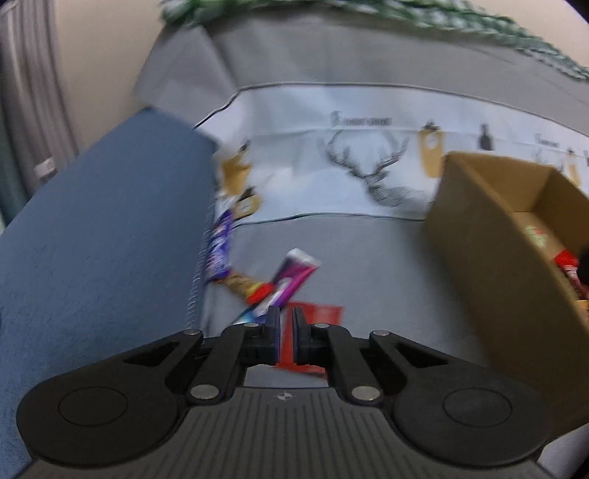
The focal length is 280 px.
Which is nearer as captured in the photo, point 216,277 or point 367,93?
point 216,277

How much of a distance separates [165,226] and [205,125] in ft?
0.700

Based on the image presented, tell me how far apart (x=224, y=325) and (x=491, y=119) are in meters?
0.700

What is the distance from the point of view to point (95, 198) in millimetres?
175

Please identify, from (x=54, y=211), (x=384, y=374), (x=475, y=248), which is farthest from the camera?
(x=475, y=248)

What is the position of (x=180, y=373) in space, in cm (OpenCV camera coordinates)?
(-3.1, 3.7, 7.0)

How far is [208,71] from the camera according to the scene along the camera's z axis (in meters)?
0.368

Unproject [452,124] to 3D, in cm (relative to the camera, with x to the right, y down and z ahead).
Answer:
(35.7, -26.4, 46.8)

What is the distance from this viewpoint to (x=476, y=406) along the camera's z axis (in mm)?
45

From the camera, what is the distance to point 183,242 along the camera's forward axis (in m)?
0.249

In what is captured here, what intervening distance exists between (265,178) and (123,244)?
33.6 cm

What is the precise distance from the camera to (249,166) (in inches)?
18.19

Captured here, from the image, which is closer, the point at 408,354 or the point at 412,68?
the point at 408,354

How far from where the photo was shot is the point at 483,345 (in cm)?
22.8

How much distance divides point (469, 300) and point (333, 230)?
0.198 meters

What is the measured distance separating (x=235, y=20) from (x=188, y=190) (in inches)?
13.64

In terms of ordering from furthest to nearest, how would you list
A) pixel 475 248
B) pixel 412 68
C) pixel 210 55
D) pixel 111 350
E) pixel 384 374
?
pixel 412 68
pixel 210 55
pixel 475 248
pixel 111 350
pixel 384 374

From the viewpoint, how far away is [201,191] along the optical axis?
1.069 feet

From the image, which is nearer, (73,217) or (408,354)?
(408,354)

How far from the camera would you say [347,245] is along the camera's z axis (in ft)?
1.128

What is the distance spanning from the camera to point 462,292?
27.5 cm

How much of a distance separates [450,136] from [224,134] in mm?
462

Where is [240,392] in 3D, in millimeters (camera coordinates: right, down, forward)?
(-11, 35, 59)
